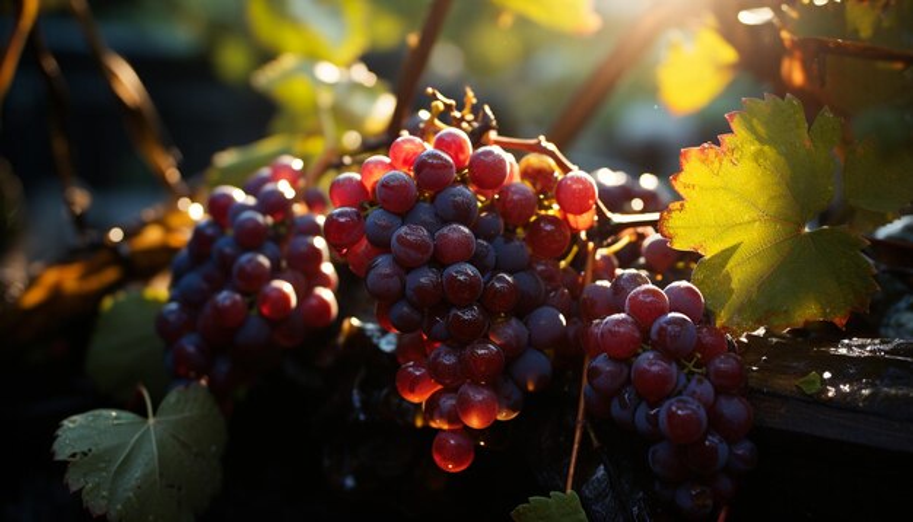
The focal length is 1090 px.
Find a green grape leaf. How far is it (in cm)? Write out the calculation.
Location: (767, 220)
Endpoints: (744, 104), (794, 325)
Size in pixels = √((794 − 744)² + (325 − 104)²) = 227 px
Real size ≈ 9.4 cm
Distance = focal length × real size ÷ size in pixels = 1090 × 9.4 ÷ 227 = 45.1 cm
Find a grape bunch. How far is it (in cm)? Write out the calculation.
Location: (461, 273)
Endpoints: (444, 130), (470, 462)
Size in pixels = √((470 − 444)² + (462 − 130)²) = 333 px
Real size ≈ 13.7 cm
Distance = focal length × real size ÷ size in pixels = 1090 × 13.7 ÷ 333 = 44.8 cm
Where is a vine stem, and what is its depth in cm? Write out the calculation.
Location: (582, 387)
Endpoints: (568, 492), (591, 241)
Size in pixels = √((591 − 568)² + (492 − 241)²) = 252 px
Real size ≈ 11.1 cm
Distance = focal length × real size ÷ size in pixels = 1090 × 11.1 ÷ 252 = 48.0 cm
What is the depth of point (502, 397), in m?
0.447
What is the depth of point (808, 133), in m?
0.458
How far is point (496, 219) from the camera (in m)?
0.458
